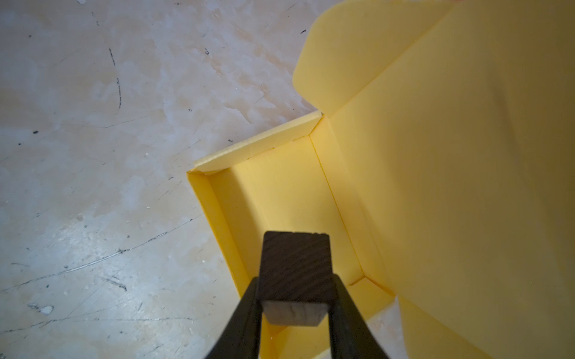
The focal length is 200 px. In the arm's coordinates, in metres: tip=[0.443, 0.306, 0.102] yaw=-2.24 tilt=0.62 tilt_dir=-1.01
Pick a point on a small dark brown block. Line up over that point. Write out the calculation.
Small dark brown block: at (296, 290)
Where the gripper would land: (289, 289)
Error right in the image ≈ -0.002 m
Error up in the image ≈ 0.007 m
Image right, in the arm's axes = (cos(yaw), sin(yaw)) = (cos(-2.24), sin(-2.24)) = (-0.620, -0.784)
Image up, in the arm's axes = (-sin(yaw), cos(yaw)) = (0.784, -0.620)
Move = error right × image right + error up × image up = -0.002 × (-0.620, -0.784) + 0.007 × (0.784, -0.620) = (0.007, -0.003) m
New position = tip + move = (0.443, 0.306) + (0.007, -0.003) = (0.450, 0.303) m
Distance to move = √(0.007² + (-0.003)²) = 0.008 m
Lined up before the move (within 0.02 m)? 0.008 < 0.02, so yes
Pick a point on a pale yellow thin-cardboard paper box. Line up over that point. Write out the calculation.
Pale yellow thin-cardboard paper box: at (394, 140)
Where the gripper would land: (289, 289)
Error right in the image ≈ 0.050 m
Error up in the image ≈ 0.066 m
Image right, in the arm's axes = (cos(yaw), sin(yaw)) = (cos(-2.24), sin(-2.24)) = (-0.620, -0.784)
Image up, in the arm's axes = (-sin(yaw), cos(yaw)) = (0.784, -0.620)
Move = error right × image right + error up × image up = 0.050 × (-0.620, -0.784) + 0.066 × (0.784, -0.620) = (0.021, -0.080) m
New position = tip + move = (0.443, 0.306) + (0.021, -0.080) = (0.464, 0.226) m
Distance to move = √(0.021² + (-0.080)²) = 0.083 m
Lined up before the move (within 0.02 m)? 0.083 ≥ 0.02, so no
